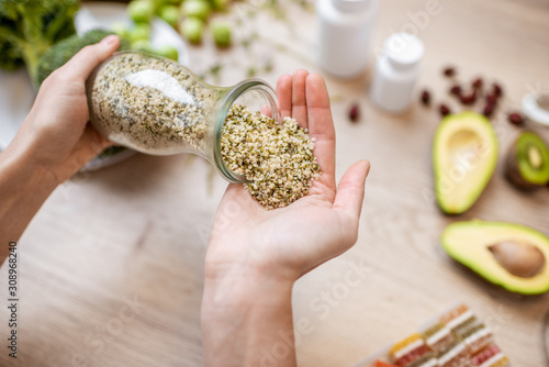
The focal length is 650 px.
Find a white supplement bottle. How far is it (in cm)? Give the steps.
Pixel: (396, 73)
Edge pixels: (385, 110), (407, 33)
Apparent span = √((407 − 385)² + (110 − 33)²) = 80 px
Physical span ≈ 8.4 cm
Depth = focal length × physical span / apparent span = 650 × 8.4 / 80 = 68.2 cm
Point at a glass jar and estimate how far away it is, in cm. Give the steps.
Pixel: (167, 107)
Edge pixels: (86, 91), (279, 120)
Apparent span = √((279 − 86)² + (120 − 91)²) = 195 px
Physical span ≈ 16.4 cm
Depth = focal length × physical span / apparent span = 650 × 16.4 / 195 = 54.7 cm
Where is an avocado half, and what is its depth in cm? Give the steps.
Pixel: (462, 159)
Edge pixels: (454, 213), (471, 111)
Apparent span = √((471 − 454)² + (213 − 111)²) = 103 px
Physical span ≈ 10.7 cm
Depth = focal length × physical span / apparent span = 650 × 10.7 / 103 = 67.5 cm
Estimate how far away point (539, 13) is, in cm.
77.1
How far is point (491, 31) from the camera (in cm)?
76.4
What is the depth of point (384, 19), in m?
0.780
